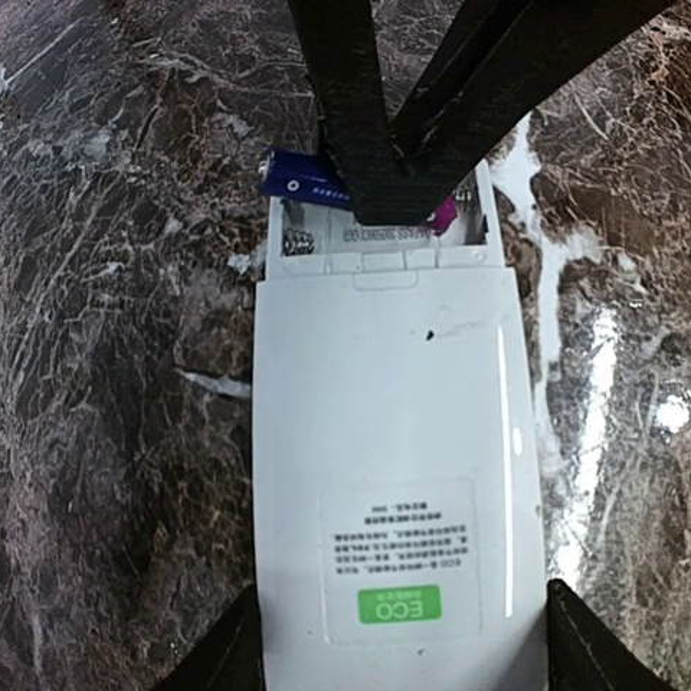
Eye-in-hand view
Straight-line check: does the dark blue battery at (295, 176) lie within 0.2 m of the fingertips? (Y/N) Y.
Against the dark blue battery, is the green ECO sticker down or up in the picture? Down.
